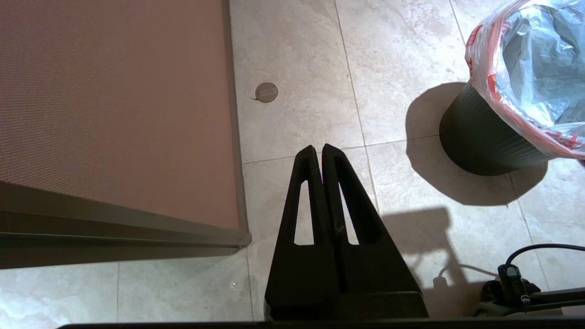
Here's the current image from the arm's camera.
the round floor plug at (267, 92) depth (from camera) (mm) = 782
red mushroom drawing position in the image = no red mushroom drawing in this image
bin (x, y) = (479, 137)
